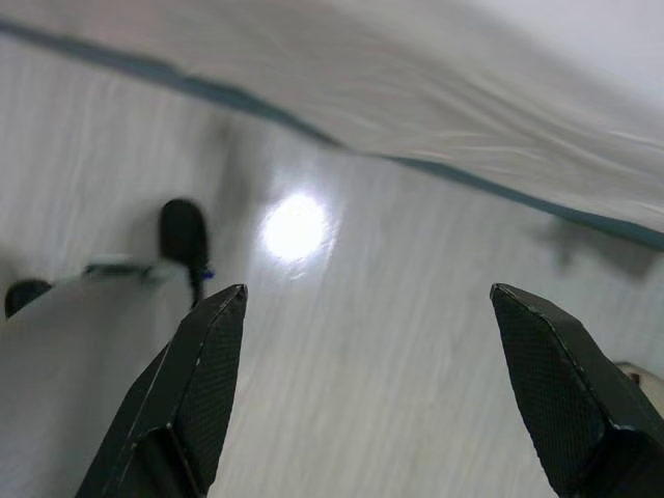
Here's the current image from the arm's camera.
Are the camera and the point at 91,79 separated by more than 40 centimeters? Return JSON.
Answer: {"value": true}
The point at 424,374 or the point at 39,141: which one is nearer the camera? Return JSON.
Answer: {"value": "point at 39,141"}
Which would the camera see as farther away: the point at 337,277 or the point at 222,406? Return JSON.
Answer: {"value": "point at 337,277"}
what depth is the point at 229,161 at
Report lengths in centimetres. Return JSON.
Answer: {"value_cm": 61.3}
Please give distance of the point at 222,406 from the point at 424,374. Report lengths in centimetres. Return JSON.
Answer: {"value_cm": 70.9}
What's the camera depth reading for the point at 602,361 (centimetres)? Return JSON.
Answer: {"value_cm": 7.7}
How far off is the point at 91,79 from the point at 39,141 (centimetres)? Return JSON.
Answer: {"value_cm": 10.7}
